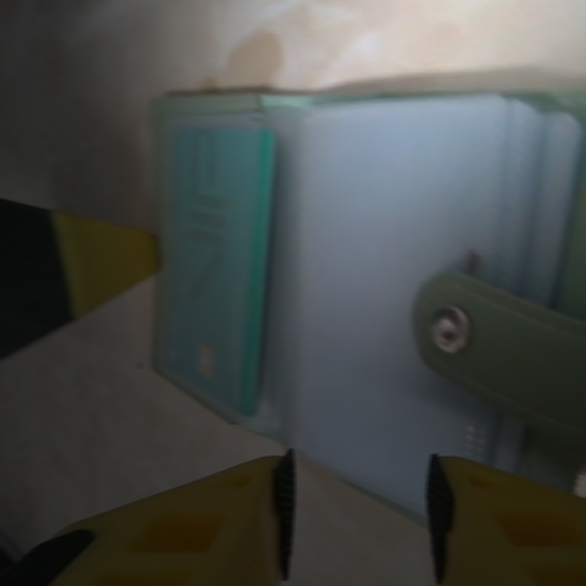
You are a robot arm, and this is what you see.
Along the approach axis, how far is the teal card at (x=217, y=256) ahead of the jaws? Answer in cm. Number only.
7.1
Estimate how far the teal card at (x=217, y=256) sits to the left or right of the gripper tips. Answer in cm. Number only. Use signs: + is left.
4.4
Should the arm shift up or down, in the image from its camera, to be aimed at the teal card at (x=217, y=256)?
up
